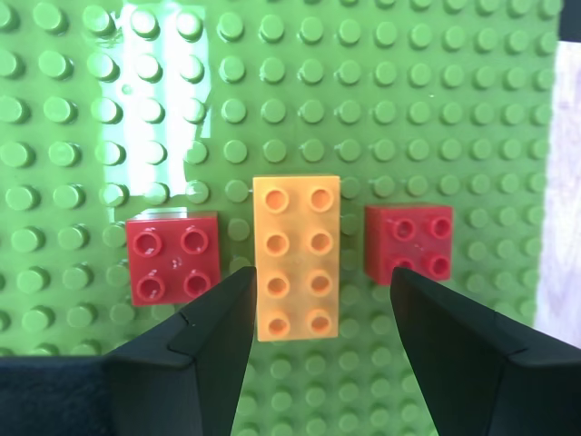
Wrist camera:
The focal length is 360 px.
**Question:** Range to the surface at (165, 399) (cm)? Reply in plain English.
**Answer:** Measured from the camera, the surface at (165, 399) is 5 centimetres away.

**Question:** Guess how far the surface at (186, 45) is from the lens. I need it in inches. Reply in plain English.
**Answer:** Looking through the camera, the surface at (186, 45) is about 6 inches away.

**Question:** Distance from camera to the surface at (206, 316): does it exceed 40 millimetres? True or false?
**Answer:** true

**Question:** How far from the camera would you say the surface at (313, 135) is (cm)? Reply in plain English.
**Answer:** The distance from the camera to the surface at (313, 135) is 16 centimetres.

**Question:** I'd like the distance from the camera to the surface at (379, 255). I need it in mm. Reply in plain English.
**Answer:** From the viewpoint of this photo, the surface at (379, 255) is 154 millimetres away.

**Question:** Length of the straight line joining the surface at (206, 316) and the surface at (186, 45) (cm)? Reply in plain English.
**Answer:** A string stretched from the surface at (206, 316) to the surface at (186, 45) would measure 12 centimetres.

